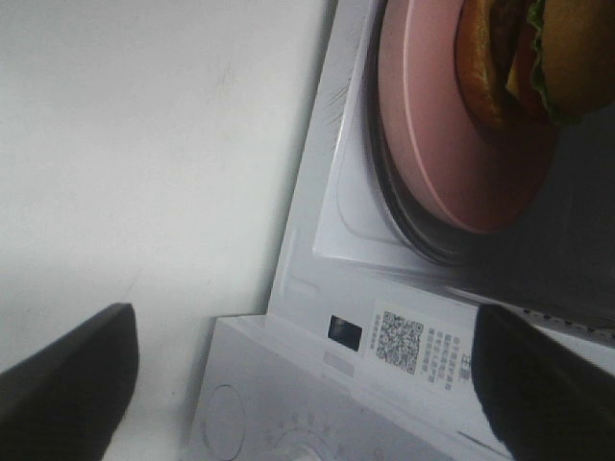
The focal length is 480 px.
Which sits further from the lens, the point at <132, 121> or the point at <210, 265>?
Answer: The point at <210, 265> is deeper.
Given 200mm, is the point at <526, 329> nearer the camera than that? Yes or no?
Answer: yes
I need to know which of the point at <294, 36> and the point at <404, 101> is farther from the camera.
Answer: Farther: the point at <294, 36>
